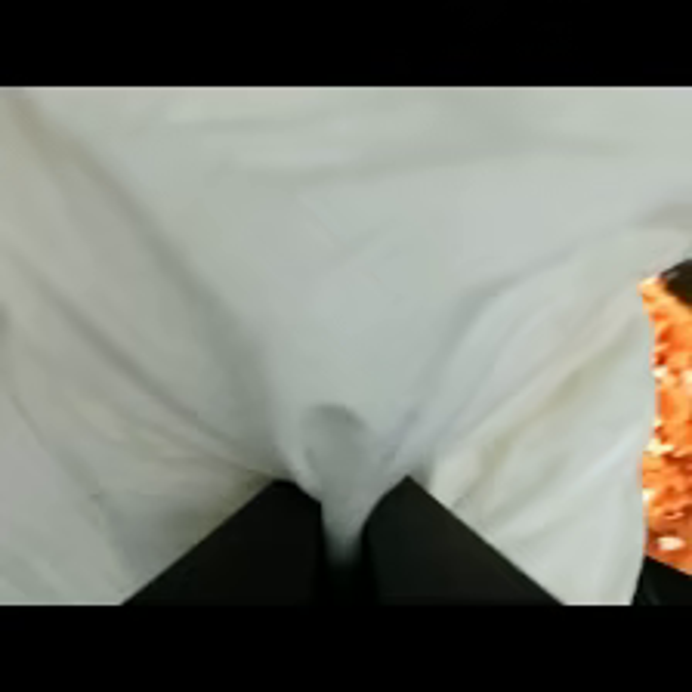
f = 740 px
From the lens, the spot at [671, 520] is about 28.8 centimetres away.
The spot at [656, 495] sits 28.5 centimetres from the camera.
The spot at [668, 415] lies at roughly 27.6 centimetres from the camera.
The straight-line distance between the spot at [656, 495] and the spot at [671, 520] is 1.2 centimetres.
The distance between the camera and the spot at [671, 313] comes out to 26.6 centimetres.
The straight-line distance between the spot at [671, 313] and the spot at [668, 415] is 3.9 centimetres.
